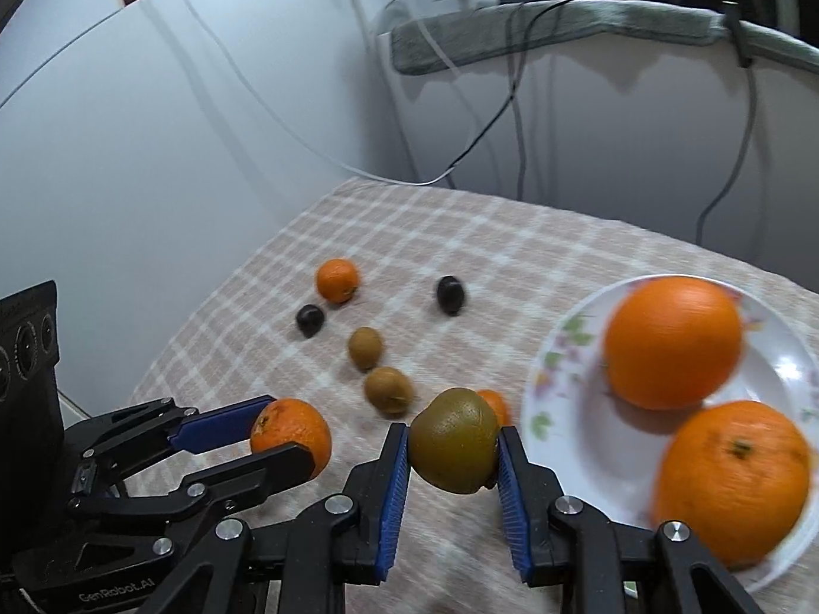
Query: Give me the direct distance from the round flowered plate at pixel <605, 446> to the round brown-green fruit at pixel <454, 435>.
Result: Close to 4.0 inches.
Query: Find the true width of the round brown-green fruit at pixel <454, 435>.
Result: The round brown-green fruit at pixel <454, 435>: about 1.1 inches.
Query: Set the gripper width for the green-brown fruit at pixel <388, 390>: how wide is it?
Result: I'd say 1.2 inches.
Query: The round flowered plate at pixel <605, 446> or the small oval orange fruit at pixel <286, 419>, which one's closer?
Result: The small oval orange fruit, by the look of it.
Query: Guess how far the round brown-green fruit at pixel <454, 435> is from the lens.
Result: It's roughly 4.1 inches from the lens.
